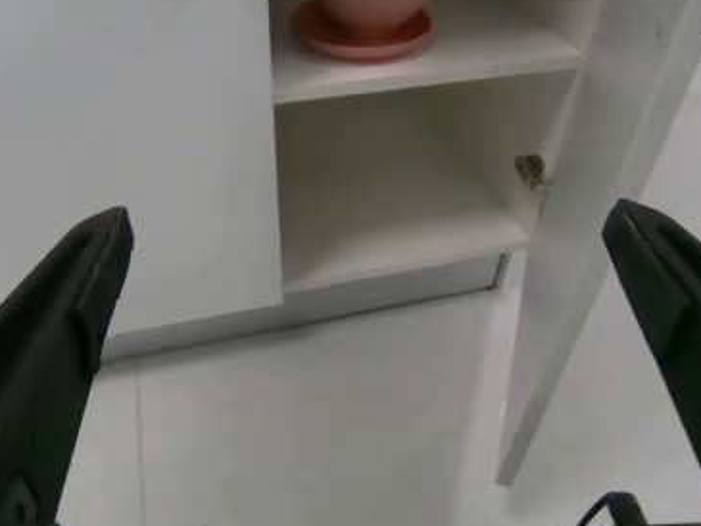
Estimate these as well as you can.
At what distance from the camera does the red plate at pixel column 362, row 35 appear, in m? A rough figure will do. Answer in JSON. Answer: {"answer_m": 0.72}
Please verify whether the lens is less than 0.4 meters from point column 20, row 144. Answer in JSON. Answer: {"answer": false}
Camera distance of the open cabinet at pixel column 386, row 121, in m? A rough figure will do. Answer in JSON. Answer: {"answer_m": 1.07}
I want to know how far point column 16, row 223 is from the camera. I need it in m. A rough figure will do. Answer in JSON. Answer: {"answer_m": 0.64}
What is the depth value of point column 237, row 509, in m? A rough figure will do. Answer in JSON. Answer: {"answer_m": 0.73}
